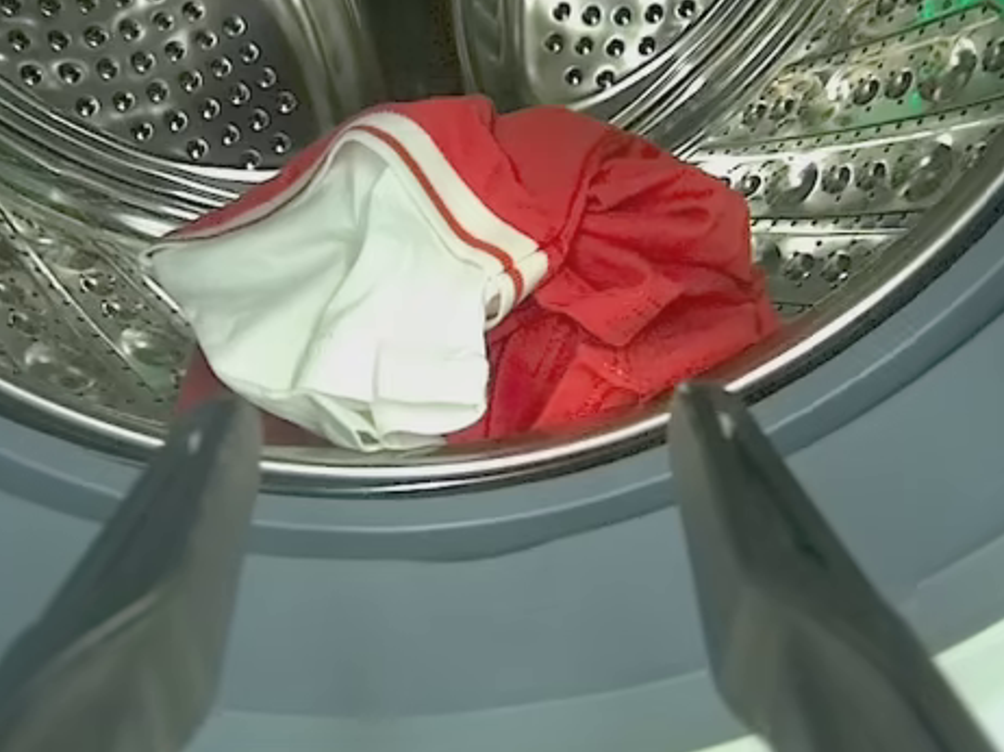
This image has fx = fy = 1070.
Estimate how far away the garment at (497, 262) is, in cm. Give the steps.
Real size ≈ 15.5 cm
Edges: (184, 315), (746, 221)
Size in the image = sqrt((746 - 184)^2 + (315 - 221)^2) = 570 px
Distance = focal length * real size / size in the image = 1070 * 15.5 / 570 = 29.1 cm
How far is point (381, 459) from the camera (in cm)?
25.7
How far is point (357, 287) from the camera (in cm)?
27.6
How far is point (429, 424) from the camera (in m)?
0.27
